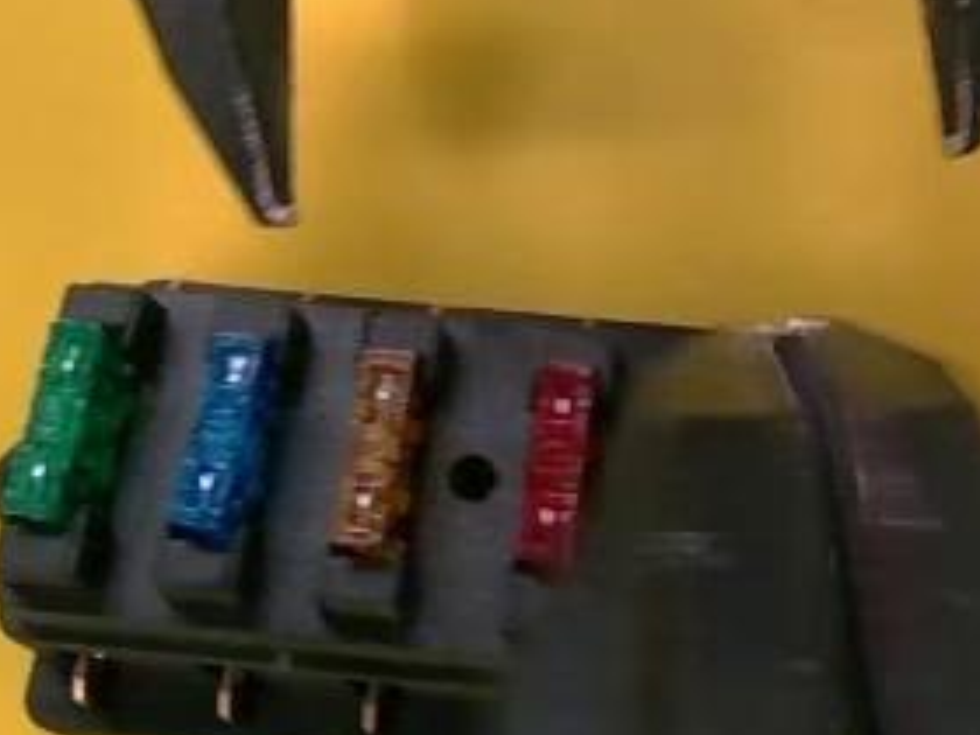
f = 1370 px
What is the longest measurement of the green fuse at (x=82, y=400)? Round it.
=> 0.02 meters
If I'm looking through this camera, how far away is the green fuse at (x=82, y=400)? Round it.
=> 0.13 meters
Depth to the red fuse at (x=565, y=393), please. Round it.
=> 0.13 meters
